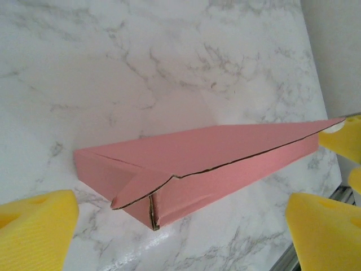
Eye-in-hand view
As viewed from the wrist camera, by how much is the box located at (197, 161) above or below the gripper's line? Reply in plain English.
Looking through the wrist camera, the vertical separation between the gripper's forward line and the box located at (197, 161) is 4 millimetres up.
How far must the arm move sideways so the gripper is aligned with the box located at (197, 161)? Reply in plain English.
The left-right offset of the box located at (197, 161) with respect to the end effector is 8 millimetres to the right.
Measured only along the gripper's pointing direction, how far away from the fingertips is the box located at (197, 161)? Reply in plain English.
The forward distance from the fingertips along the approach axis to the box located at (197, 161) is 25 millimetres.
